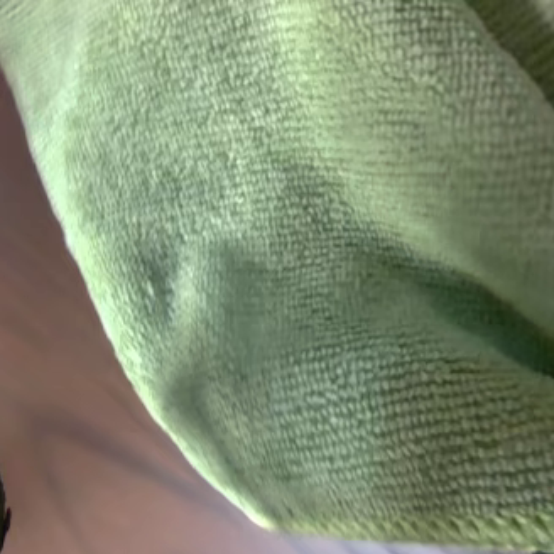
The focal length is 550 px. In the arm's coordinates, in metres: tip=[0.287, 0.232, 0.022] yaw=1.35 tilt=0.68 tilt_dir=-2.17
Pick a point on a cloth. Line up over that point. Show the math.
Cloth: at (429, 210)
Where the gripper would land: (354, 433)
Gap right in the picture ≈ 0.016 m
Gap up in the picture ≈ 0.050 m
Picture right, in the arm's axes = (cos(yaw), sin(yaw)) = (cos(1.35), sin(1.35)) = (0.219, 0.976)
Picture up, in the arm's axes = (-sin(yaw), cos(yaw)) = (-0.976, 0.219)
Move = gap right × picture right + gap up × picture up = 0.016 × (0.219, 0.976) + 0.050 × (-0.976, 0.219) = (-0.045, 0.027) m
Goal = tip + move = (0.287, 0.232) + (-0.045, 0.027) = (0.242, 0.259) m
Distance to move = √((-0.045)² + 0.027²) = 0.052 m
Lined up before the move (within 0.02 m)? 0.052 ≥ 0.02, so no
